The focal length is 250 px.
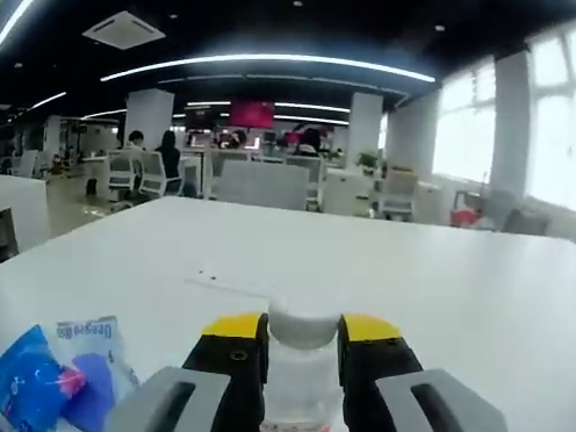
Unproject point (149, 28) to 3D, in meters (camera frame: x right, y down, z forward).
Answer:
(-1.922, -2.469, 2.187)

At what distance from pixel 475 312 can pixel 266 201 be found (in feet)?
3.324

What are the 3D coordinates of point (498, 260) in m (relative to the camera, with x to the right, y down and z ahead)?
(0.662, 0.152, 0.561)

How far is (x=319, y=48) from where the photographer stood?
3189 millimetres

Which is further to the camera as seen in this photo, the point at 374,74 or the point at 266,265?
the point at 374,74

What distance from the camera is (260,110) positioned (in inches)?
121.96

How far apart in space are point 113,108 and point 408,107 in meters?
7.011

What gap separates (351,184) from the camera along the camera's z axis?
2958mm

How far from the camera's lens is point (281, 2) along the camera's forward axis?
205.8 cm

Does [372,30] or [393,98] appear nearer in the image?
[372,30]

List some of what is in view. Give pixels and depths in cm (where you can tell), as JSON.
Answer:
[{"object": "packet", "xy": [62, 382]}, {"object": "bottle", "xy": [296, 388], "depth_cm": 22.4}]

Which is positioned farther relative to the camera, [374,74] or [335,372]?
[374,74]

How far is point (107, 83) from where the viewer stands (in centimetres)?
390.5

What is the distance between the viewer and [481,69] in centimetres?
218.0

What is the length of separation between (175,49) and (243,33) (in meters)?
1.292

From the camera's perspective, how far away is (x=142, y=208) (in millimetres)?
813

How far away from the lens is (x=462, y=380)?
201 mm

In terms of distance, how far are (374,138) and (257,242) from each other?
16.706 ft
